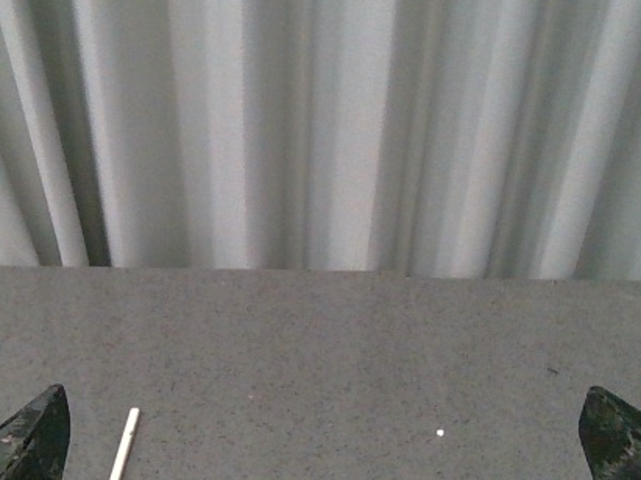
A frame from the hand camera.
Is pixel 549,198 farther from the camera than pixel 498,367, or is it the other way around?
[a] pixel 498,367 [b] pixel 549,198
[b]
Tell me how far into the scene pixel 209,314 sits, measured from the camera.
[a] 11.1 in [b] 24.1 in
[b]
Has pixel 435,122 got more than 15 in of space between it and the camera?
[a] Yes [b] No
[a]
Compute the depth of pixel 479,268 in camera coordinates.
[a] 7.5 in [b] 28.3 in [c] 14.6 in [d] 3.9 in
[b]
What's the camera's distance to pixel 78,362?
[a] 10.3 in [b] 21.0 in [c] 2.5 in [d] 5.1 in
[b]
Please compute the straight-line distance between pixel 549,198 and pixel 435,122.
[a] 2.7 in [b] 5.8 in [c] 12.7 in [d] 1.2 in
[b]
How far away does pixel 351,321 sit from the point where this was shot?
[a] 12.9 in [b] 24.2 in
[b]
